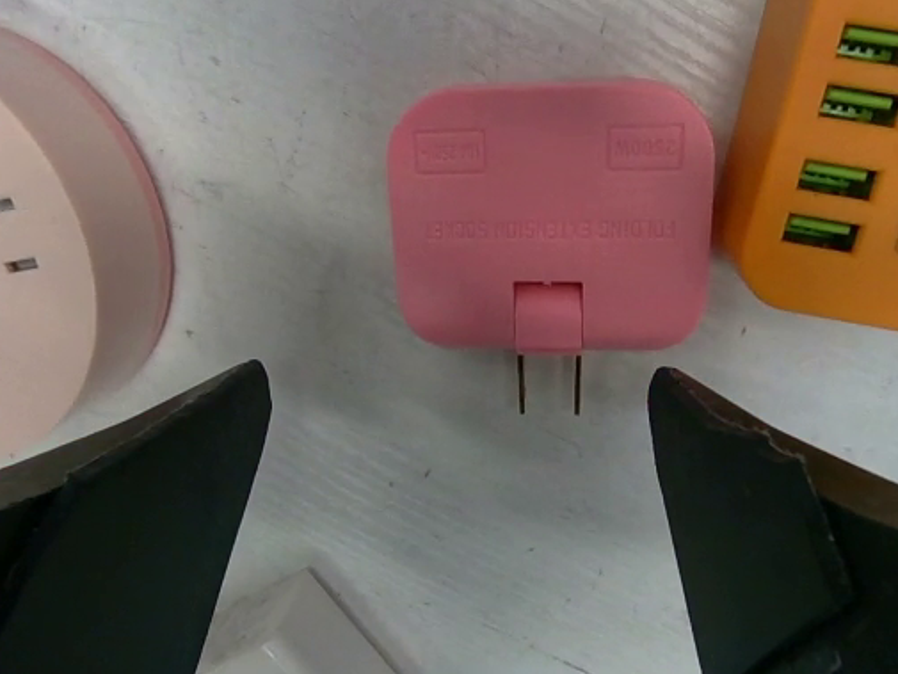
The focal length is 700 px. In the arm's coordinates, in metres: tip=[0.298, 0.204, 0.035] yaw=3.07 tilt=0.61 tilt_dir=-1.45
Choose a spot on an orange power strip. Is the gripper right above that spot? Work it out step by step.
Orange power strip: at (886, 198)
Where the gripper would land: (471, 349)
Offset right in the picture ≈ 0.076 m
Offset up in the picture ≈ 0.043 m
Picture right, in the arm's axes = (cos(yaw), sin(yaw)) = (cos(3.07), sin(3.07)) = (-0.997, 0.072)
Picture up, in the arm's axes = (-sin(yaw), cos(yaw)) = (-0.072, -0.997)
Move = offset right × picture right + offset up × picture up = 0.076 × (-0.997, 0.072) + 0.043 × (-0.072, -0.997) = (-0.079, -0.037) m
New position = tip + move = (0.298, 0.204) + (-0.079, -0.037) = (0.219, 0.167) m
Distance to move = √((-0.079)² + (-0.037)²) = 0.087 m
Lined up (within 0.02 m)? 0.087 ≥ 0.02, so no
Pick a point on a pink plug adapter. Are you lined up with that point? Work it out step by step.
Pink plug adapter: at (550, 205)
Where the gripper would land: (471, 349)
Offset right in the picture ≈ 0.018 m
Offset up in the picture ≈ 0.038 m
Picture right, in the arm's axes = (cos(yaw), sin(yaw)) = (cos(3.07), sin(3.07)) = (-0.997, 0.072)
Picture up, in the arm's axes = (-sin(yaw), cos(yaw)) = (-0.072, -0.997)
Move = offset right × picture right + offset up × picture up = 0.018 × (-0.997, 0.072) + 0.038 × (-0.072, -0.997) = (-0.021, -0.037) m
New position = tip + move = (0.298, 0.204) + (-0.021, -0.037) = (0.277, 0.167) m
Distance to move = √((-0.021)² + (-0.037)²) = 0.043 m
Lined up (within 0.02 m)? 0.043 ≥ 0.02, so no
